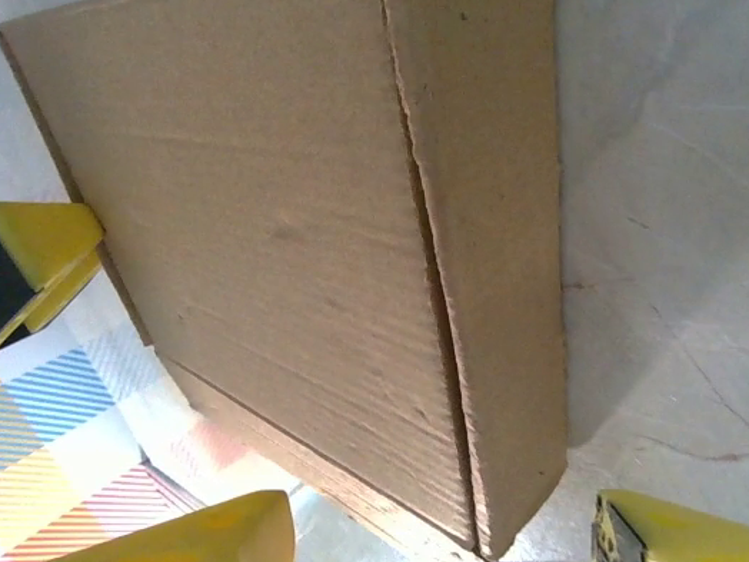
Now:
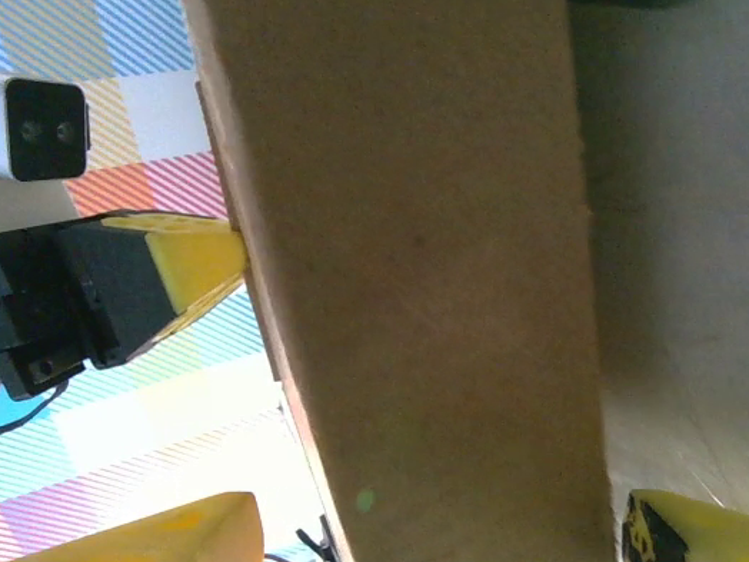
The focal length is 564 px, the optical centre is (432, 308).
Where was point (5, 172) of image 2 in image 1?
out of view
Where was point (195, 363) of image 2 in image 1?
[31, 444]
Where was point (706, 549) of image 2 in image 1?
on the gripper
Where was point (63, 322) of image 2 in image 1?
out of view
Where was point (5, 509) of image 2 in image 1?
out of view
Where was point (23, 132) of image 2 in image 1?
out of view
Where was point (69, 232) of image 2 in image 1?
out of view
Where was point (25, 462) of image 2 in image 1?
out of view
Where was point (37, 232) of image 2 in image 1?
out of view
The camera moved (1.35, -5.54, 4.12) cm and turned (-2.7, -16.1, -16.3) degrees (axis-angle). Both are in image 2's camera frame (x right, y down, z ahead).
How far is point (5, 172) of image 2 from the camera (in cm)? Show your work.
Match in image 1: out of view, so can't triangulate
Depth by eye ≈ 23.0 cm
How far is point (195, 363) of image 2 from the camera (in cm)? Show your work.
Match in image 1: (31, 444)
Lens distortion: small
Without the rotation = (31, 444) rotated by (2.7, 16.1, 16.3) degrees = (220, 319)
Disparity in y = 319 - 363 = -44 px
Pixels from centre = 319 - 308 = 11 px
Depth = (focal length * move down - pixels from centre * move ahead) / disparity = (564 * (-5.54) - 11 * 4.12) / (-44) = (-3124.56 - 45.32) / (-44) = -3169.88 / (-44) = 72.0 cm
